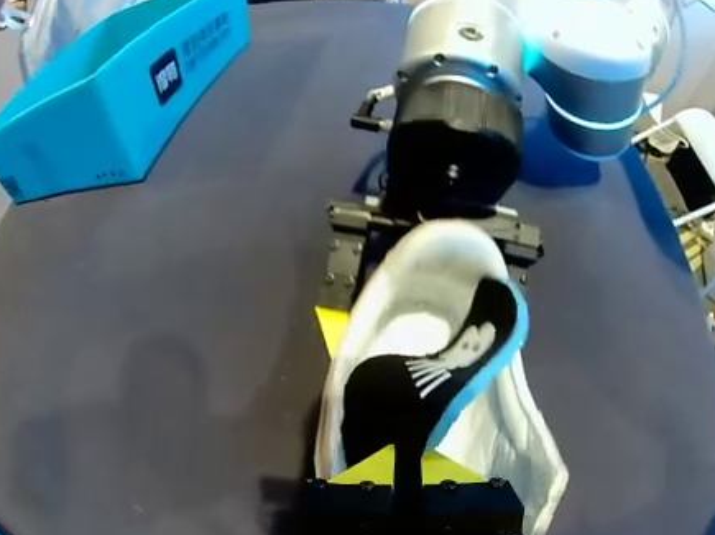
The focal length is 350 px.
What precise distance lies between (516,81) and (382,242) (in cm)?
14.7

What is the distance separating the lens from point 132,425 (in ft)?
0.647

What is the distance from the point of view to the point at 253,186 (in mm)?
310

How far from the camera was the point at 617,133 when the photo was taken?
0.787 feet

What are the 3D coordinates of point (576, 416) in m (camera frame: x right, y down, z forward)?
(0.159, 0.107, 0.201)

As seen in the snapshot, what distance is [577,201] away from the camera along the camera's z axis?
1.032ft

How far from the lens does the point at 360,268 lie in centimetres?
21.1

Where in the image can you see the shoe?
[520,422]

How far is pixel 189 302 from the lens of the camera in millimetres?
248

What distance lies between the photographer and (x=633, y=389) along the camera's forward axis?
0.681ft

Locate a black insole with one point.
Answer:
[438, 363]

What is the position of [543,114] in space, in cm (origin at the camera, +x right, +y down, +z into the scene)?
(24.8, -22.6, 40.5)

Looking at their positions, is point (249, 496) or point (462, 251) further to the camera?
point (249, 496)

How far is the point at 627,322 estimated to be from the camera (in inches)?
9.48

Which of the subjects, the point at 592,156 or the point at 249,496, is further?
the point at 592,156

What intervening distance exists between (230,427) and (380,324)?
0.133 m

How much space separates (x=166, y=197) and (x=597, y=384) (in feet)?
1.382

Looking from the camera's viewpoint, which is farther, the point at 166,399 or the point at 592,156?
the point at 592,156

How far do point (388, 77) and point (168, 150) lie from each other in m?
0.292
